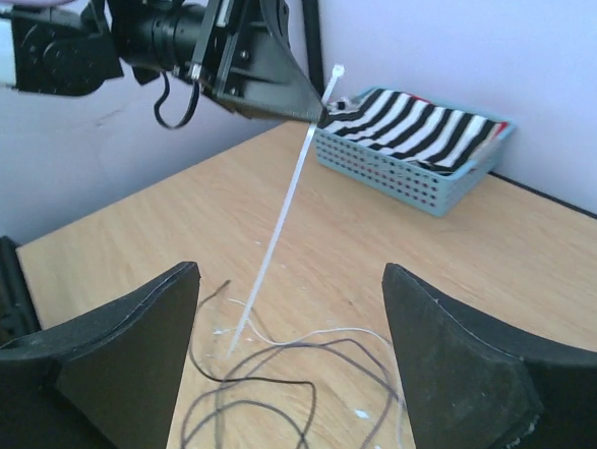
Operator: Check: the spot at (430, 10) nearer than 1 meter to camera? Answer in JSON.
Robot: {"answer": true}
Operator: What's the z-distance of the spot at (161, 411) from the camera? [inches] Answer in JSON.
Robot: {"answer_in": 4.3}
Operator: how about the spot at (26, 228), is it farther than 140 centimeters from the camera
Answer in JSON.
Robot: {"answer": false}
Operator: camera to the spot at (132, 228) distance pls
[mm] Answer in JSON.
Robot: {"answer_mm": 688}
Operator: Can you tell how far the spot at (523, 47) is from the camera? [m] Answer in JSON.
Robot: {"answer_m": 0.583}
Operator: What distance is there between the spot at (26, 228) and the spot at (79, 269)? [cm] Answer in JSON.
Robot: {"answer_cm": 20.2}
